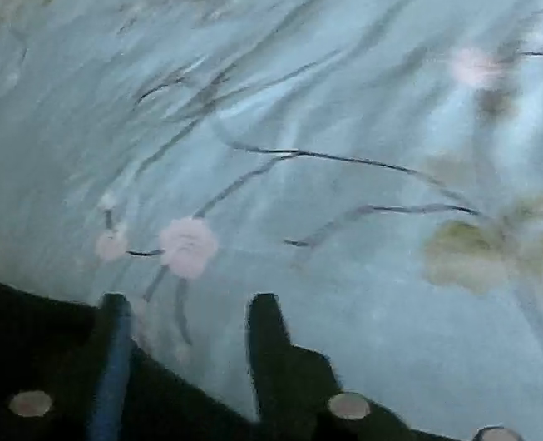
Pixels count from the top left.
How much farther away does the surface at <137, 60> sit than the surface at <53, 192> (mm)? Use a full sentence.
The depth gap between the surface at <53, 192> and the farther surface at <137, 60> is 56mm.
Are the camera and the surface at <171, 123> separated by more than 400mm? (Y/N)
N
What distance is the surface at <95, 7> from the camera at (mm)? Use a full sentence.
As far as I can tell, the surface at <95, 7> is 364mm from the camera.
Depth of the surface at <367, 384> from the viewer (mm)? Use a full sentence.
As far as I can tell, the surface at <367, 384> is 170mm from the camera.
